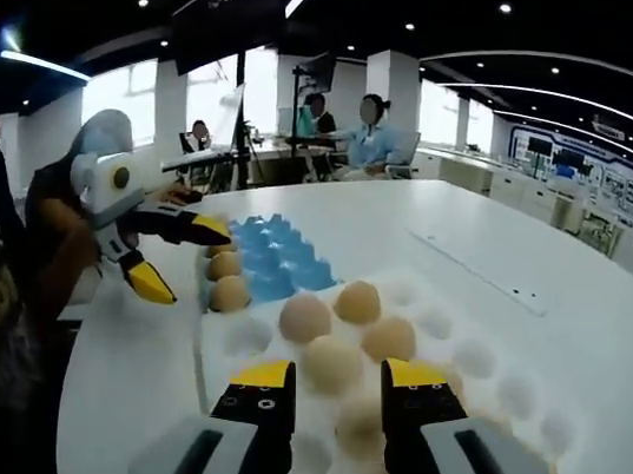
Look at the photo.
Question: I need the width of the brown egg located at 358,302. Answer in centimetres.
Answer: 4.0 cm

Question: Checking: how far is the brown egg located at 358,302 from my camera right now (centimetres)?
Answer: 21.0 cm

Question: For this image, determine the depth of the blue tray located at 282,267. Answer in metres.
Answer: 0.274 m

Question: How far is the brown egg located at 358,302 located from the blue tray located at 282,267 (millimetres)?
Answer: 106 mm

